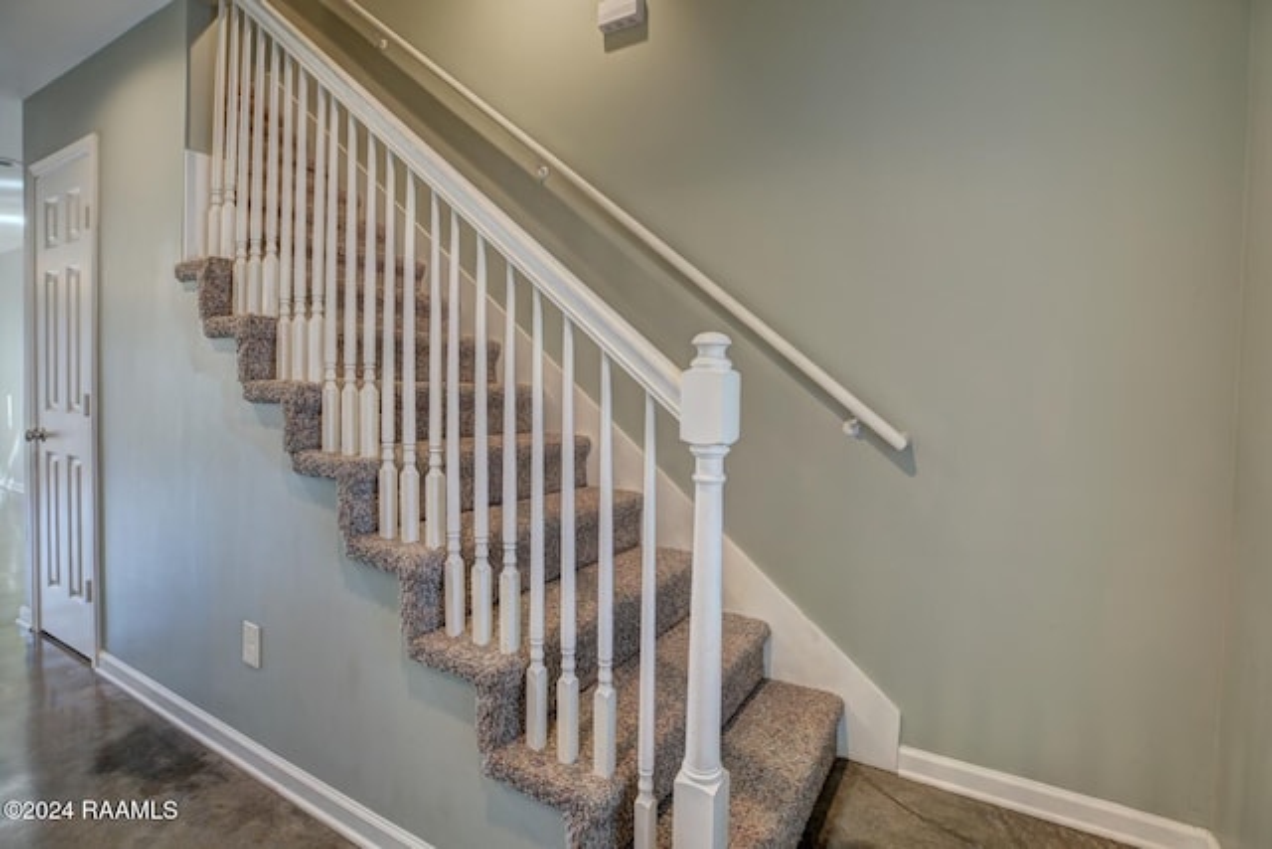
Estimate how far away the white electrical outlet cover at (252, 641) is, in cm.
196.8
